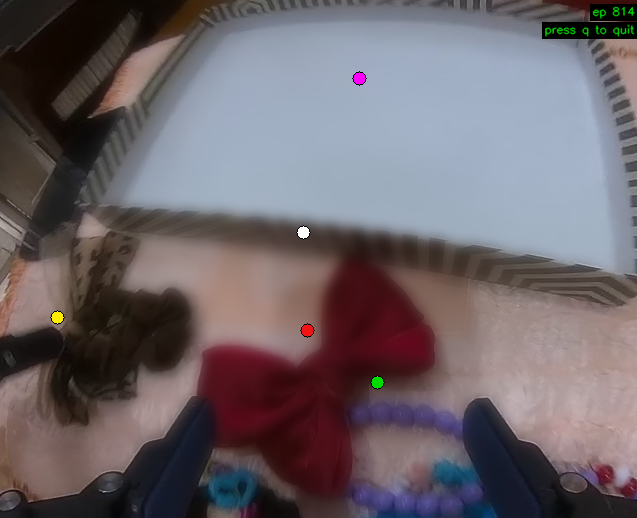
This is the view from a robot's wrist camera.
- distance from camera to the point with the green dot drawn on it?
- That's 15.9 cm.
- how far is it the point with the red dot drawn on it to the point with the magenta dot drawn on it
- My estimate is 18.3 cm.
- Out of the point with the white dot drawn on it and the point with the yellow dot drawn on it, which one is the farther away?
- The point with the yellow dot drawn on it is further away.
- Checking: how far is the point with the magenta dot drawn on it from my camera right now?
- About 25.3 cm.
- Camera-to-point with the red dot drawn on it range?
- Depth: 17.8 cm.
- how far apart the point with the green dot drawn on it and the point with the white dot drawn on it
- It comes to 7.4 cm.
